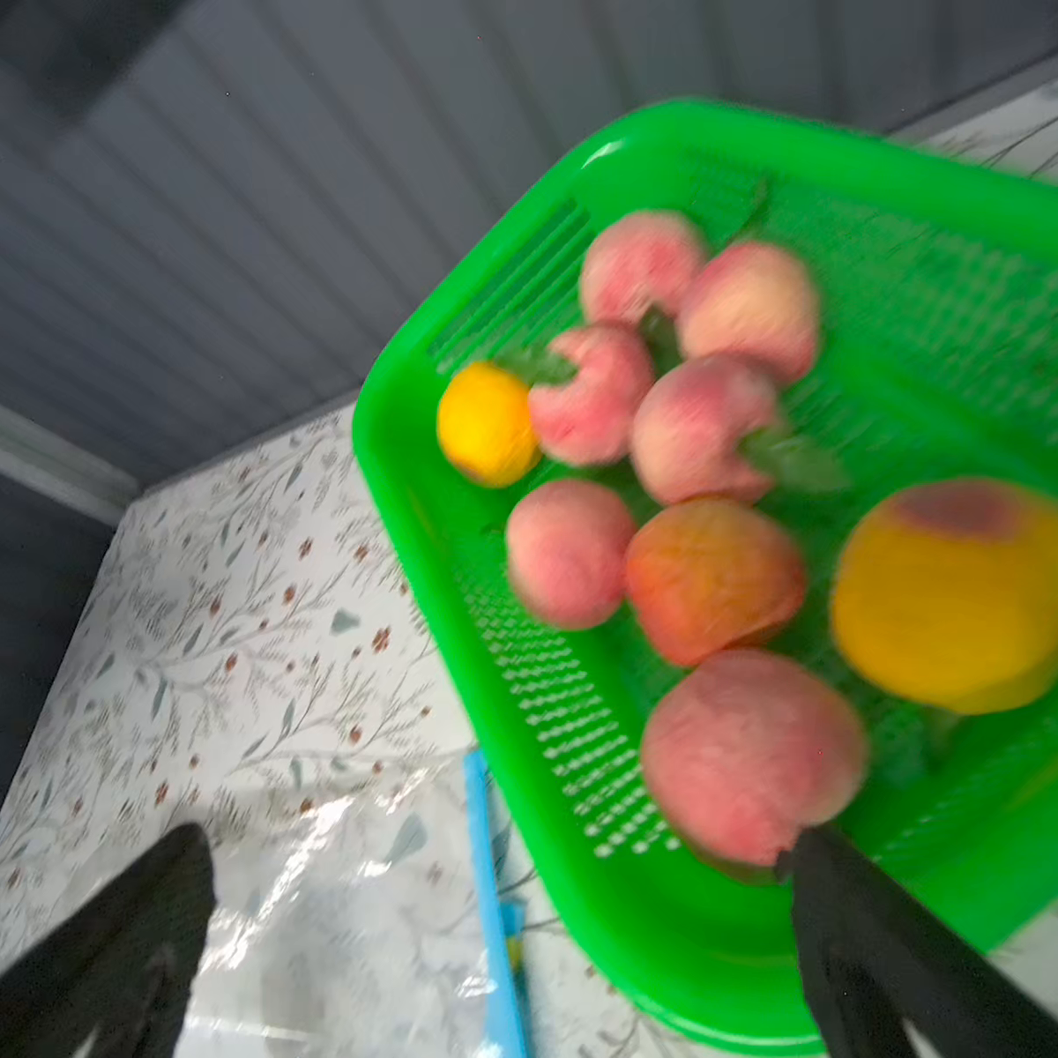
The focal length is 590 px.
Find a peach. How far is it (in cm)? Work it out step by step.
Pixel: (755, 743)
Edges: (676, 830), (823, 683)
Size in the image = sqrt((823 - 676)**2 + (830 - 683)**2) = 208 px
Real size ~ 7.1 cm
Depth = focal length * real size / size in the image = 590 * 7.1 / 208 = 20.1 cm
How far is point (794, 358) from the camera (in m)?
0.292
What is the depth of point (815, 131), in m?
0.264
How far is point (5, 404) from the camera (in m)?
0.684
